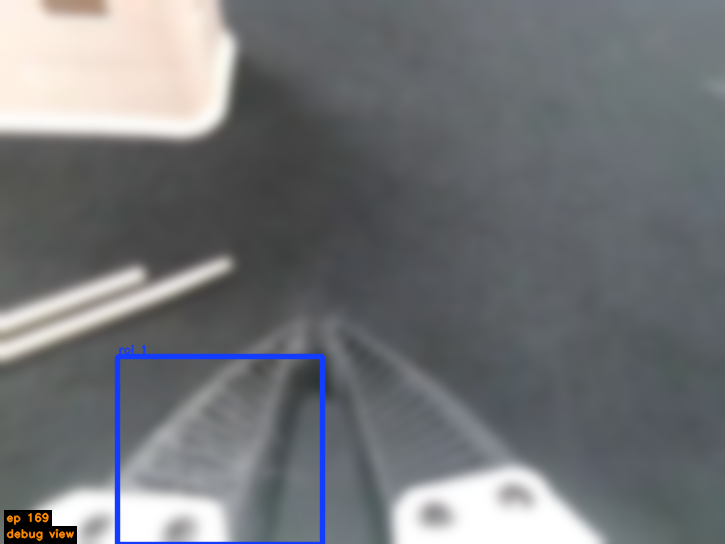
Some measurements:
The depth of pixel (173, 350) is 17.7 centimetres.
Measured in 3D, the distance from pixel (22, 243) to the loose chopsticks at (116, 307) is 4.9 centimetres.
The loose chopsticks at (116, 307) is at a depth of 18.2 centimetres.
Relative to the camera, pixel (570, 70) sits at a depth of 25.1 centimetres.
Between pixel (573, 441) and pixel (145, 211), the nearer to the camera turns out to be pixel (573, 441).
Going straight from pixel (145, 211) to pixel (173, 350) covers 6.1 centimetres.
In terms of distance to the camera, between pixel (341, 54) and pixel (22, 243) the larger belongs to pixel (341, 54).
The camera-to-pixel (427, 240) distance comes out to 20.2 centimetres.
